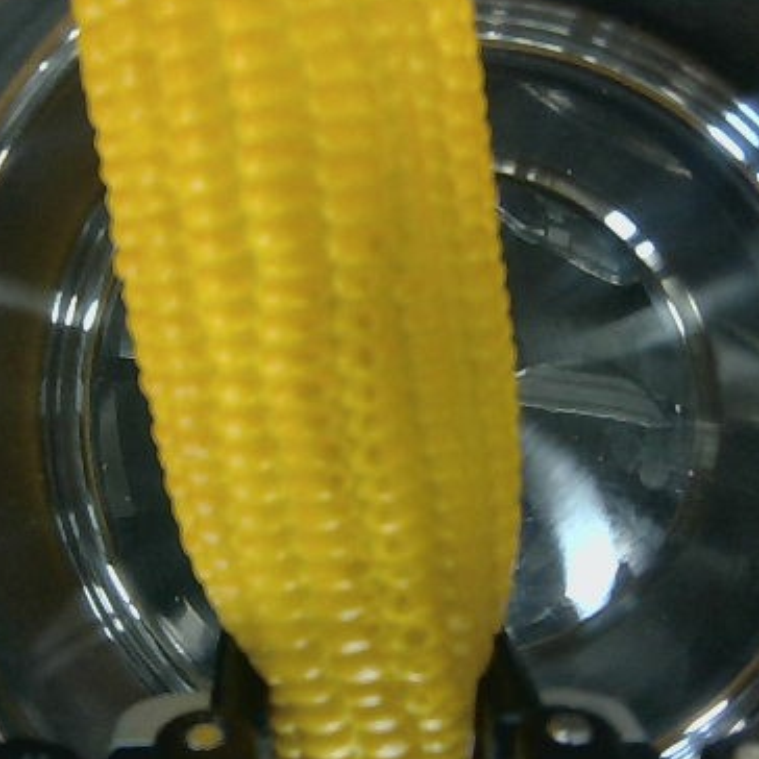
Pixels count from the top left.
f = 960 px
Give me the side offset to the corn at [282, 71], measured from the fingertips. I need it in centimeters.
Left: 1.2 centimeters.
Checking: how far is the corn at [282, 71] from my camera right now? I need it in centimeters.
Around 11.5 centimeters.
How far is the corn at [282, 71] displaced vertically from the end effector's aim, in the end effector frame? I need it in centimeters.
Up: 9.0 centimeters.
